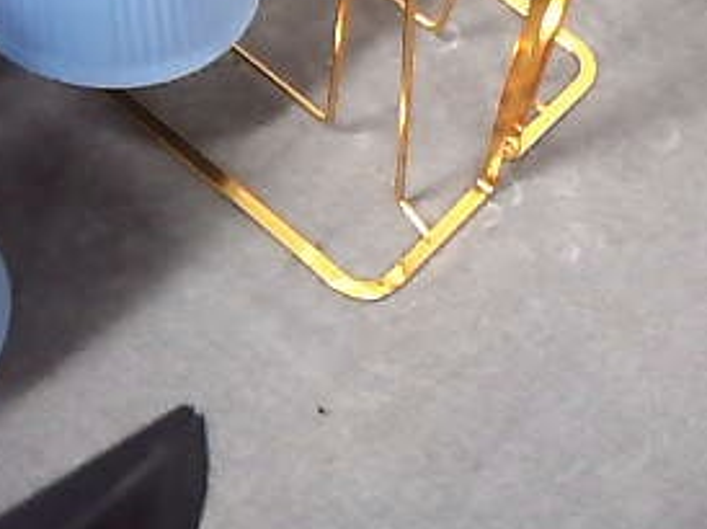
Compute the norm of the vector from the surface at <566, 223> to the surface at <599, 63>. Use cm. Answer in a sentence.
The real-world distance between the surface at <566, 223> and the surface at <599, 63> is approximately 6.8 centimetres.
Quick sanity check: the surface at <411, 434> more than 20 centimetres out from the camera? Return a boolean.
True
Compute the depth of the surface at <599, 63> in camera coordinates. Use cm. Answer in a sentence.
The distance between the lens and the surface at <599, 63> is 40.6 centimetres.
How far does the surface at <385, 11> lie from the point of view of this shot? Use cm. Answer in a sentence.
The camera sees the surface at <385, 11> at a depth of 41.0 centimetres.
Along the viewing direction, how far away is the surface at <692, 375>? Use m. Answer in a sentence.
Relative to the camera, the surface at <692, 375> sits at a depth of 0.355 metres.
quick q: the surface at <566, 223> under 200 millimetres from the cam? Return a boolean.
False
